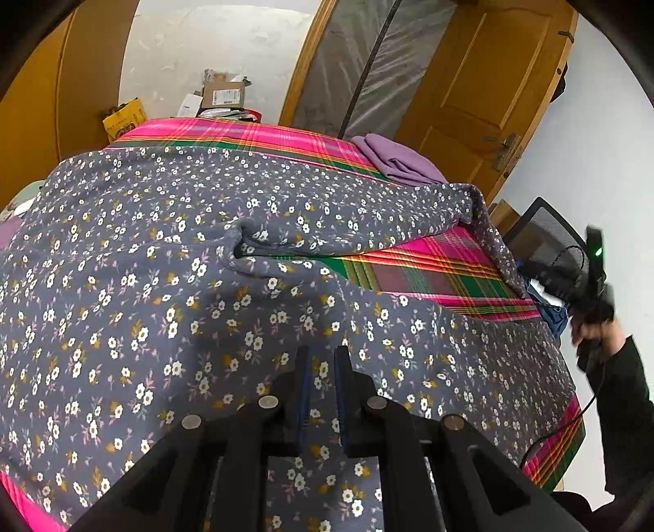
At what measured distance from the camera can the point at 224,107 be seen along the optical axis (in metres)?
0.876

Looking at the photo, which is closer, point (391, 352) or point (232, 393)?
point (232, 393)

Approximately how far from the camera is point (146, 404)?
9.9 centimetres

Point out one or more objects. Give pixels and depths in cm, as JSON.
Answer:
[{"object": "plaid bed sheet", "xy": [429, 278], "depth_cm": 26.3}, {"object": "grey floral garment", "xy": [164, 287], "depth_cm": 14.9}]

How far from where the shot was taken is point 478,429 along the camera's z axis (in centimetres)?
14.8

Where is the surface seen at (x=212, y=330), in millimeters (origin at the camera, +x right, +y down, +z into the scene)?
(-69, 27, 142)

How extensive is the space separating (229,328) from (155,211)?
14.7 cm

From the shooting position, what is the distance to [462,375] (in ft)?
0.586

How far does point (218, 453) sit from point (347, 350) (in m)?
0.073

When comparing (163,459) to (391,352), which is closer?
(163,459)

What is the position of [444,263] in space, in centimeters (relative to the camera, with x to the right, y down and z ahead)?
(15.5, -3.0, 29.6)

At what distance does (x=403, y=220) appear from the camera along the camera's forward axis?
285 millimetres

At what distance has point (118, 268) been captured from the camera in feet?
0.431

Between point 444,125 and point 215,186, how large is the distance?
1336mm

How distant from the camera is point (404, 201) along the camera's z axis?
1.249 feet

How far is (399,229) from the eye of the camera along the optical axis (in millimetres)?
278

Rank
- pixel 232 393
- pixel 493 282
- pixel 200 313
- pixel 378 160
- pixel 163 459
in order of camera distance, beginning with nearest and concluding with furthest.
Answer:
1. pixel 163 459
2. pixel 232 393
3. pixel 200 313
4. pixel 493 282
5. pixel 378 160

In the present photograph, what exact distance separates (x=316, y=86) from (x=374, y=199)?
1402mm
